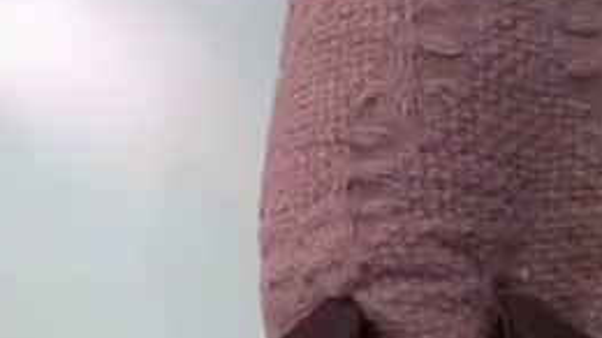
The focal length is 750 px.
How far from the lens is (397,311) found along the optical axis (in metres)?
0.097

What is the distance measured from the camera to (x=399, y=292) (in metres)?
0.098

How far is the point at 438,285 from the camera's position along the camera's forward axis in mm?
98

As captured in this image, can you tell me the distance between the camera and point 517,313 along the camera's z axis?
0.095 meters

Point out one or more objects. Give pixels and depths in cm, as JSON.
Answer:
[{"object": "cloth", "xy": [489, 130], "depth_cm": 10.9}]

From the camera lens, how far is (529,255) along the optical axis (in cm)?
10.3
